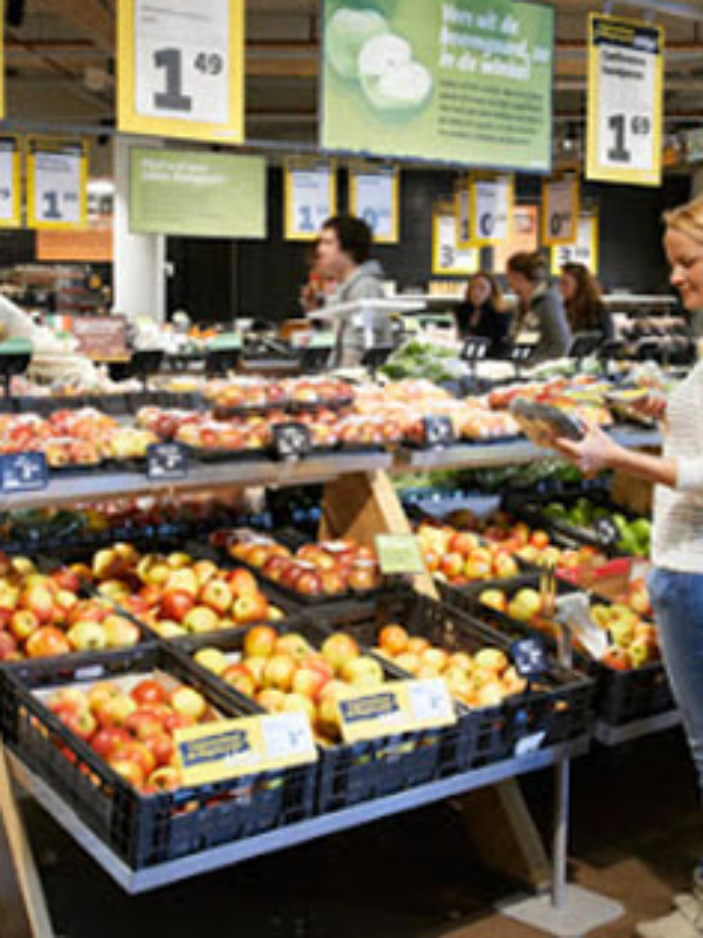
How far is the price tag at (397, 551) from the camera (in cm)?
352.0
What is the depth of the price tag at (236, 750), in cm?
255.9
